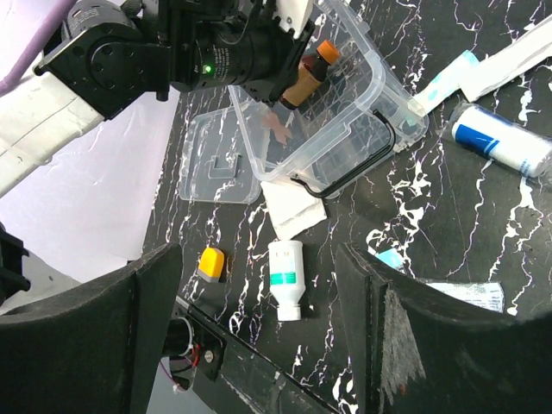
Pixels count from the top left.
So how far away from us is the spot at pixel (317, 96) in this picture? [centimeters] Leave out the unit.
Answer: 48.7
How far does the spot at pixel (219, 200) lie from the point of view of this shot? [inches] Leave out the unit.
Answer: 24.1
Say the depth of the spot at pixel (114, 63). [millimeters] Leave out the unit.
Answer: 242
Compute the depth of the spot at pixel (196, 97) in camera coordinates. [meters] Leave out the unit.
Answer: 0.731
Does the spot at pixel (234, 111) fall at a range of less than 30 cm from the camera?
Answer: No
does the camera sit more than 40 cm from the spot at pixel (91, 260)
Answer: Yes
